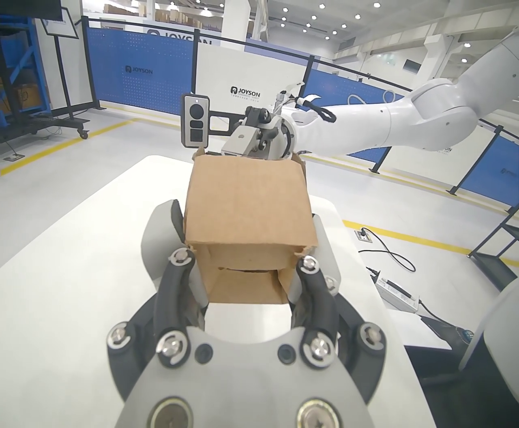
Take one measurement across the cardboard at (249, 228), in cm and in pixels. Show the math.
Physical size ≈ 6.7 cm
Edges: (184, 224), (316, 234)
Apparent size = √((316 - 184)² + (234 - 224)²) = 132 px
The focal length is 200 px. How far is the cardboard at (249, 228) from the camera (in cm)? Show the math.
Depth = focal length × physical size / apparent size = 200 × 6.7 / 132 = 10.2 cm
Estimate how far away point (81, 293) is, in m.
0.24
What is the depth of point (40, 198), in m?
1.16
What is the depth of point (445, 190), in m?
3.03
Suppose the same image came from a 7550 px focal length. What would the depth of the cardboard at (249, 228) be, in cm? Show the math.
Depth = focal length × physical size / apparent size = 7550 × 6.7 / 132 = 383.2 cm
